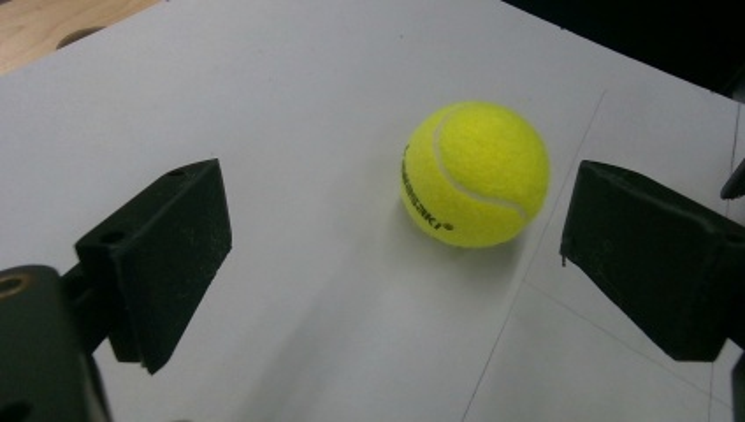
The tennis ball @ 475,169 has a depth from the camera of 5.8 in.
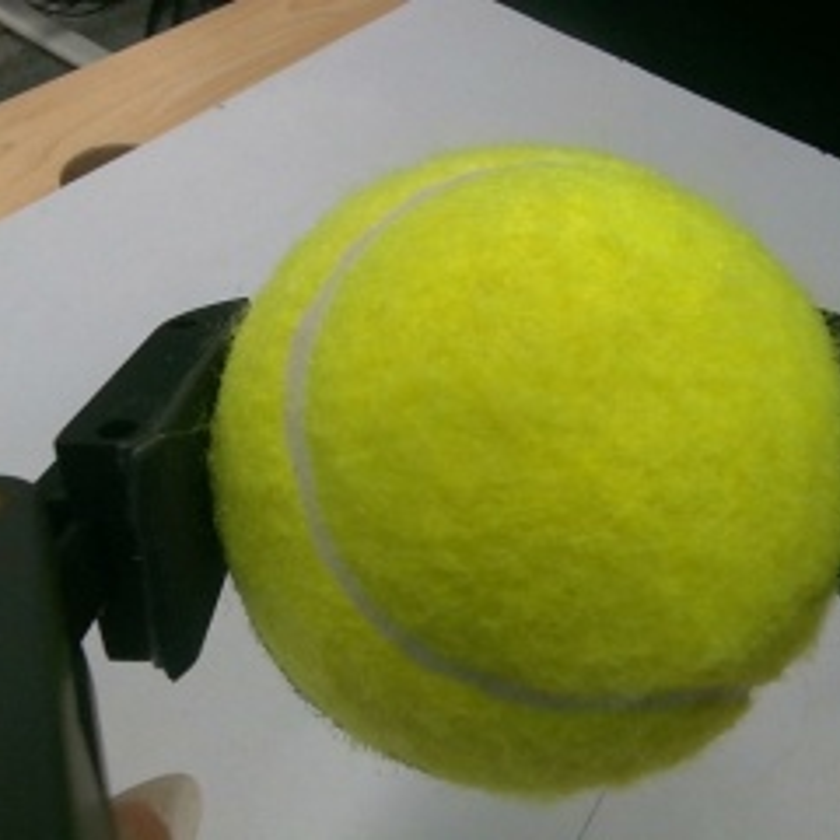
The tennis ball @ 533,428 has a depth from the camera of 1.9 in.
